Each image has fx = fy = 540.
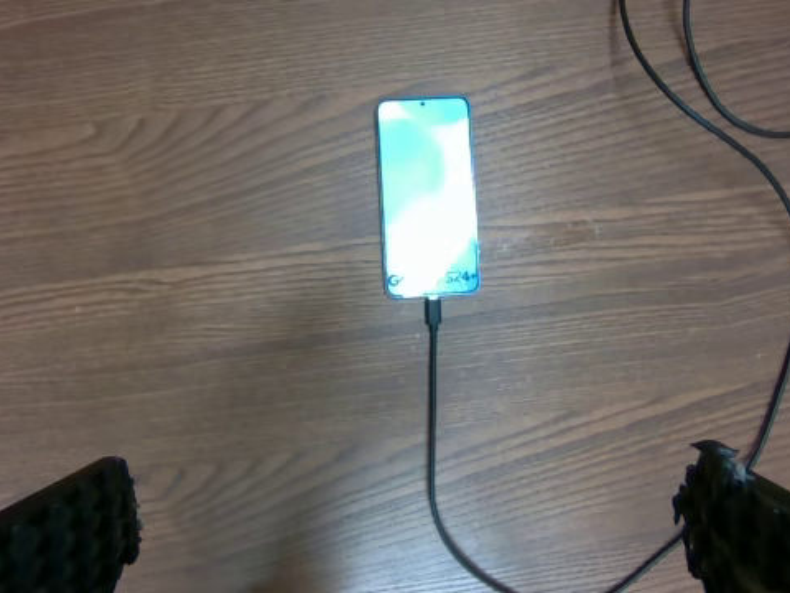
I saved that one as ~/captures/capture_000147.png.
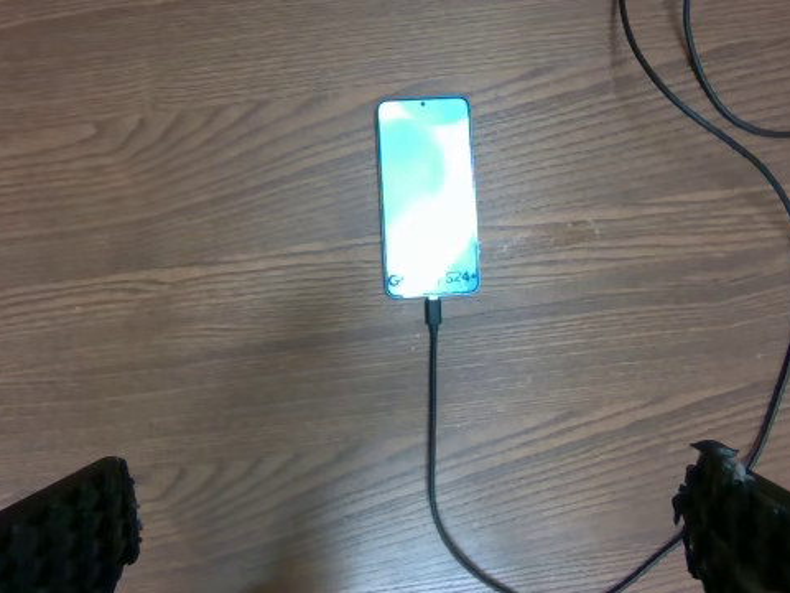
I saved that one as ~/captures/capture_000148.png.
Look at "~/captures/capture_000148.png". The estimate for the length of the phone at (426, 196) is 16 cm.
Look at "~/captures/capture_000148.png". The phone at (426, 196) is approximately 7 cm in width.
